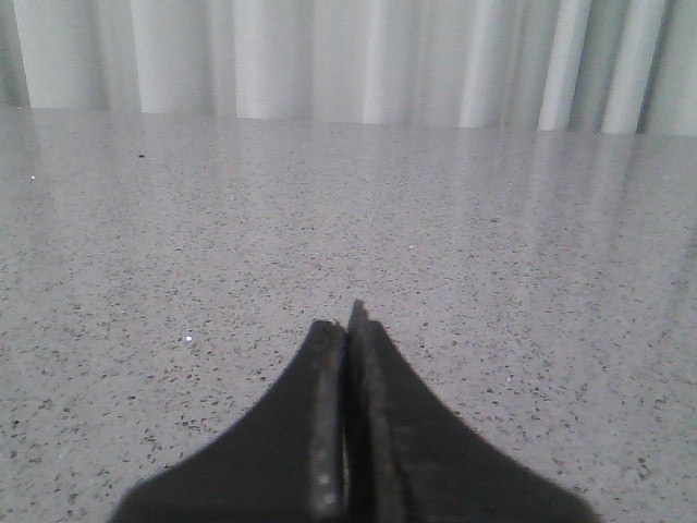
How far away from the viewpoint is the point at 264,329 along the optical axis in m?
0.27

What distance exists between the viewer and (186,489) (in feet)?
0.19

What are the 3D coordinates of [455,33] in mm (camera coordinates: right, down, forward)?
(137, -263, 693)

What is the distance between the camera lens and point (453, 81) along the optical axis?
716mm

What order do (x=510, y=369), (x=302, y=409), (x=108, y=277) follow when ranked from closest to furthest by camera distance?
(x=302, y=409)
(x=510, y=369)
(x=108, y=277)

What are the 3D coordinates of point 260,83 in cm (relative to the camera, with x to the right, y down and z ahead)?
(-11.8, -20.5, 71.5)

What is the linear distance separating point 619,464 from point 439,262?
169 millimetres

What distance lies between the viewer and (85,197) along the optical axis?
1.431ft

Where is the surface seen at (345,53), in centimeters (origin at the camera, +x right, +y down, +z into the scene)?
(-0.5, -24.3, 70.9)

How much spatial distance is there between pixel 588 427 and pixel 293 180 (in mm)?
343

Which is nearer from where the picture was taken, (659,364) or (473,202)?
(659,364)

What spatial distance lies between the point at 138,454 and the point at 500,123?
0.66m

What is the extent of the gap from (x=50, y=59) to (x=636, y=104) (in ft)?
2.56

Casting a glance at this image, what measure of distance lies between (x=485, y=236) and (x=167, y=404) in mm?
249

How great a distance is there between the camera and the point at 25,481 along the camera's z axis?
18.4 centimetres

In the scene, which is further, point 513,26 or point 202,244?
point 513,26

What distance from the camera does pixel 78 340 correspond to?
259 millimetres

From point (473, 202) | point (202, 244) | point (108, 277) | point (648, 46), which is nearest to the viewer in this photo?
point (108, 277)

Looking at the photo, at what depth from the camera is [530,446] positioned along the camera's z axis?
0.20m

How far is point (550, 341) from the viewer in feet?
0.88

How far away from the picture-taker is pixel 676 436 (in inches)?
8.32

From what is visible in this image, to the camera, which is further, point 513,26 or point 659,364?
point 513,26

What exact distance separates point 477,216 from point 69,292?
29.0cm
